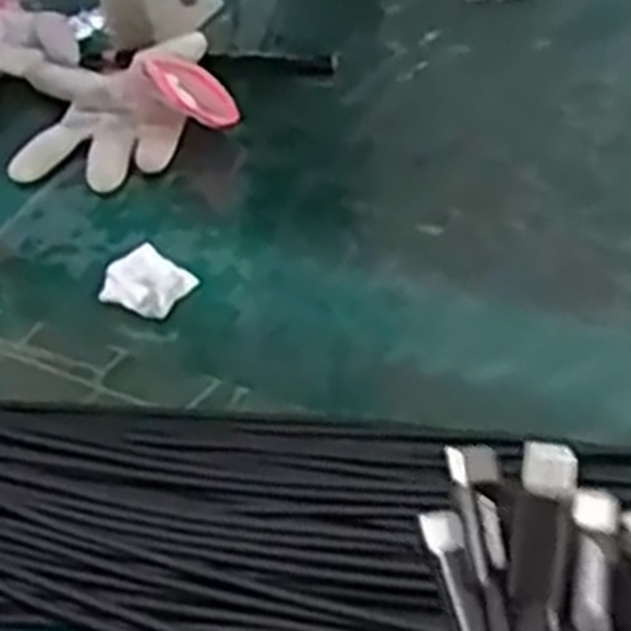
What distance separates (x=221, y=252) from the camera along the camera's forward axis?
61.7cm

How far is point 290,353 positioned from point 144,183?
0.587 ft

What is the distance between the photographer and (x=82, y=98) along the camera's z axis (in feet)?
2.33

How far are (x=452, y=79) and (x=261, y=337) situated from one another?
23.1cm

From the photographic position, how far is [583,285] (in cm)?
55.4

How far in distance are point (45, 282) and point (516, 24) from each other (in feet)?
1.08

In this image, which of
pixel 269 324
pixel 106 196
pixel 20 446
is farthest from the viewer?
pixel 106 196

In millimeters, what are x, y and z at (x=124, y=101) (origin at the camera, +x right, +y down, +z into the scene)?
(-110, -124, 694)

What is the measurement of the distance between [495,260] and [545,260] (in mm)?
25

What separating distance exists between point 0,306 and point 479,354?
24.9cm

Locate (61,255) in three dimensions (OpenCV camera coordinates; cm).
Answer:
(-13.3, -3.1, 62.8)

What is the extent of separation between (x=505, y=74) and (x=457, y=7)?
72mm

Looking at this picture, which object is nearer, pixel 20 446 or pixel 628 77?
pixel 20 446

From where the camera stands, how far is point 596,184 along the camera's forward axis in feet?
1.99

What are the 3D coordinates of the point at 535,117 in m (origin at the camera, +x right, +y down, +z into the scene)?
(0.124, -0.111, 0.659)

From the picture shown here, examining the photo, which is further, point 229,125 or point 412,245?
point 229,125

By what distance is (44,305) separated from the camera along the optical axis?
60.3 cm

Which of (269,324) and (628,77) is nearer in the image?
(269,324)

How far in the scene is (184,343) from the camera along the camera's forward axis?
57.5 centimetres

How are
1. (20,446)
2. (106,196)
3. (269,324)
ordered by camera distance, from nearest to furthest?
(20,446) < (269,324) < (106,196)

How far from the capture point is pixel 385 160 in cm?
65.3

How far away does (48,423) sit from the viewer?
1.710 ft

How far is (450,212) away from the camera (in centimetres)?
61.6
